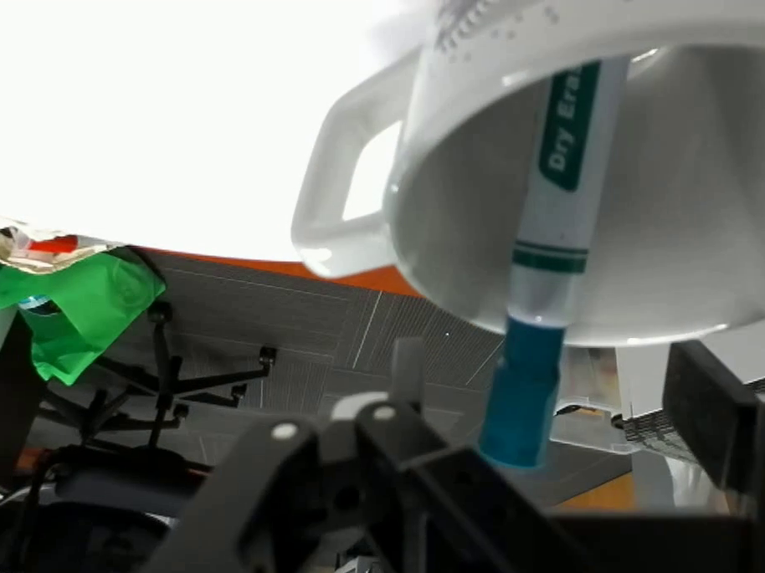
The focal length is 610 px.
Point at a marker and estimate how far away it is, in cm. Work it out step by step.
Position in the image: (577, 130)
Opposite edges: (513, 249), (585, 264)
Size in pixels = √((585 - 513)² + (264 - 249)²) = 74 px
Physical size ≈ 1.6 cm
Distance from the camera = focal length · physical size / size in pixels = 610 · 1.6 / 74 = 13.2 cm
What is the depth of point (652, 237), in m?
0.142
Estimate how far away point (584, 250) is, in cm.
13.1
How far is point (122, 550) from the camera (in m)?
2.312
